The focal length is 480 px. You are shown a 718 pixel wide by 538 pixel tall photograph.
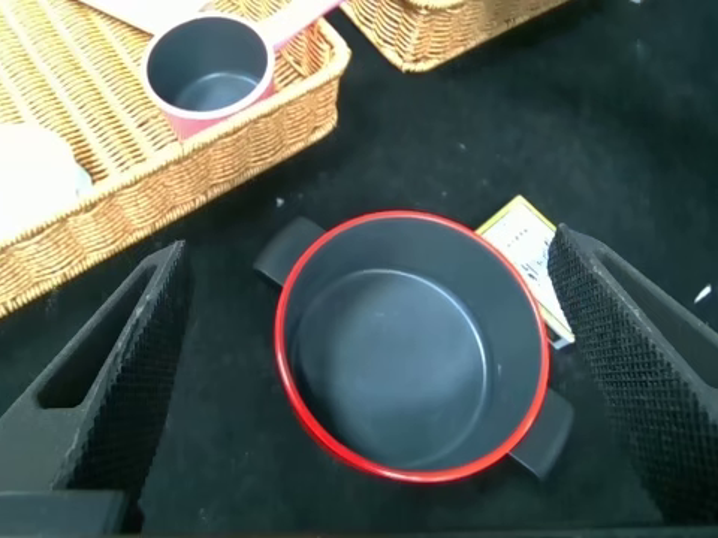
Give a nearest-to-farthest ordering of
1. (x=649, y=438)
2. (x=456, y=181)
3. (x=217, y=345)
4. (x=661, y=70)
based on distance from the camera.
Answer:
(x=649, y=438) → (x=217, y=345) → (x=456, y=181) → (x=661, y=70)

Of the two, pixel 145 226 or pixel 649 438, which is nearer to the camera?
pixel 649 438

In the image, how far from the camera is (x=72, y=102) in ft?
1.170

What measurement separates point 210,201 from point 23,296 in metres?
0.134

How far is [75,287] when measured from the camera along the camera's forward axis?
30.5 centimetres

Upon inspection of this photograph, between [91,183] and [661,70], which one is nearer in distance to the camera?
[91,183]

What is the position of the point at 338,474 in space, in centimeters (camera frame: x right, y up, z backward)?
(-1.2, -12.1, -28.4)

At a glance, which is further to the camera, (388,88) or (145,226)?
(388,88)

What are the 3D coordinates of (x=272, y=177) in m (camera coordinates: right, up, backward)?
(-0.065, 0.069, -0.359)

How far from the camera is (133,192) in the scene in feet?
0.921

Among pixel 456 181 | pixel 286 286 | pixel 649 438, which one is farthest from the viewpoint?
pixel 456 181

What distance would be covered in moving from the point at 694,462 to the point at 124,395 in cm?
9.3

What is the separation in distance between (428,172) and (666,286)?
197 mm

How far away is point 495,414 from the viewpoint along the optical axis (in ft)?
0.934

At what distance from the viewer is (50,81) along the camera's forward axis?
361mm

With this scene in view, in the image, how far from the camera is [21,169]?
0.934 ft

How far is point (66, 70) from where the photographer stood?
0.367 m

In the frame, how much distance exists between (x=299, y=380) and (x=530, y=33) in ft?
1.295

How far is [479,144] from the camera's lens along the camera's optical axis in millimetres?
401

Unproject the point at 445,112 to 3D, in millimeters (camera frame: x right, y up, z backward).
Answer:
(72, 131, -410)

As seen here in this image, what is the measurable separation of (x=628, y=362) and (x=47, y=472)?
0.100 meters

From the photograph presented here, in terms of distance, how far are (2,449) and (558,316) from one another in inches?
12.72

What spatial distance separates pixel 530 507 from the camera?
29.1 cm
